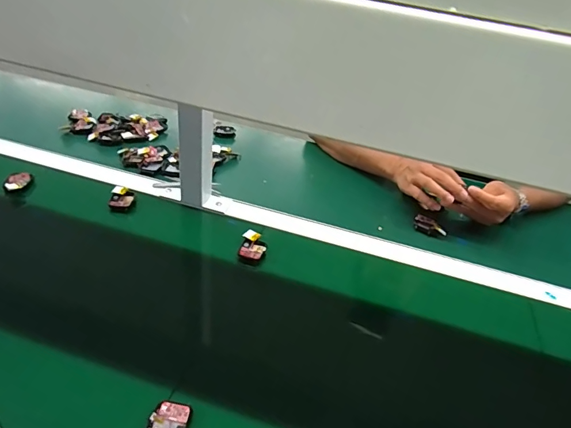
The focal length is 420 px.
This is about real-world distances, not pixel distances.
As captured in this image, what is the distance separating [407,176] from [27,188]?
63.8 cm

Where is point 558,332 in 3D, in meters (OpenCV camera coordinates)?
(0.372, 0.161, 0.573)

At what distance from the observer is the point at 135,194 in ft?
2.27

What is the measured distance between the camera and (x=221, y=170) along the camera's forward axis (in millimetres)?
796

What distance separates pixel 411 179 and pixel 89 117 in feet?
2.17

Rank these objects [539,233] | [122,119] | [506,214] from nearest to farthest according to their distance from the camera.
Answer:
[506,214] < [539,233] < [122,119]

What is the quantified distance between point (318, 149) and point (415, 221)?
298 mm

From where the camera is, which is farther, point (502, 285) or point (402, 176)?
point (402, 176)

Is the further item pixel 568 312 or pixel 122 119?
pixel 122 119

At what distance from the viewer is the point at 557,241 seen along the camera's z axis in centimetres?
74.3

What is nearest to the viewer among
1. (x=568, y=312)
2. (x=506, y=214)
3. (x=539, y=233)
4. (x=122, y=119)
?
(x=568, y=312)

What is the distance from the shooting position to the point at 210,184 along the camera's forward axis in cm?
70.7

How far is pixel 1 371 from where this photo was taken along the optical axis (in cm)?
45.0

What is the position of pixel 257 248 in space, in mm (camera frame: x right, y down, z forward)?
(-41, 51, 624)

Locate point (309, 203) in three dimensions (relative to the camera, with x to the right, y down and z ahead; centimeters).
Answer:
(4.3, -1.8, 75.4)

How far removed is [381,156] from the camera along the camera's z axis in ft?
2.67

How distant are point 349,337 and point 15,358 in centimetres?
63.9

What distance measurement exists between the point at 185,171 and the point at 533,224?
0.64m

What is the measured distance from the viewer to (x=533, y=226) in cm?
77.9

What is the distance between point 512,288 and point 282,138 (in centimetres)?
54.4

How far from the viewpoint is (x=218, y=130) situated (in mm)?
915

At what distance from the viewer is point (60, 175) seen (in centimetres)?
70.7

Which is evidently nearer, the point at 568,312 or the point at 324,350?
the point at 568,312
